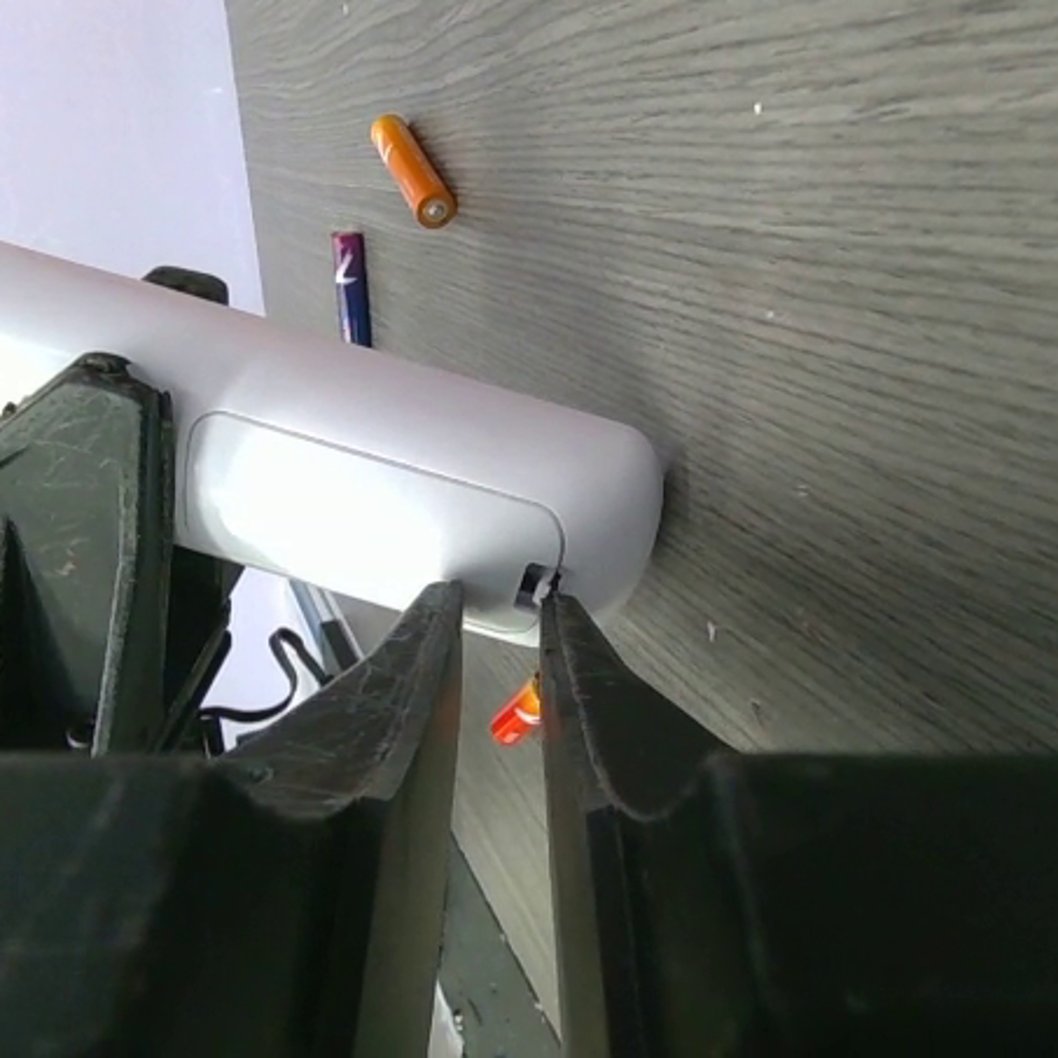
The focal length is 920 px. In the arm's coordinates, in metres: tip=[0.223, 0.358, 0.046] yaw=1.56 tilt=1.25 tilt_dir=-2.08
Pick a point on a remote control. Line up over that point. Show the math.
Remote control: at (393, 465)
Going straight down, the gripper lands at: (498, 607)
Error right in the picture ≈ -0.005 m
Error up in the picture ≈ 0.024 m
Picture right, in the arm's axes = (cos(yaw), sin(yaw)) = (cos(1.56), sin(1.56)) = (0.011, 1.000)
Picture up, in the arm's axes = (-sin(yaw), cos(yaw)) = (-1.000, 0.011)
Move = error right × picture right + error up × picture up = -0.005 × (0.011, 1.000) + 0.024 × (-1.000, 0.011) = (-0.024, -0.005) m
New position = tip + move = (0.223, 0.358) + (-0.024, -0.005) = (0.199, 0.353) m
Distance to move = √((-0.024)² + (-0.005)²) = 0.025 m
Lined up before moving (within 0.02 m)? 0.025 ≥ 0.02, so no
